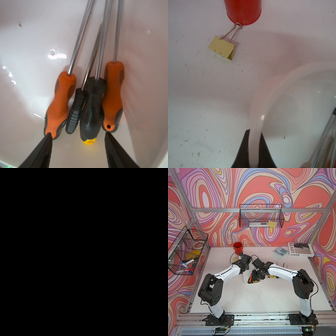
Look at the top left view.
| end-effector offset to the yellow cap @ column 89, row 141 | right 1.0 cm, down 2.9 cm and forward 1.5 cm |
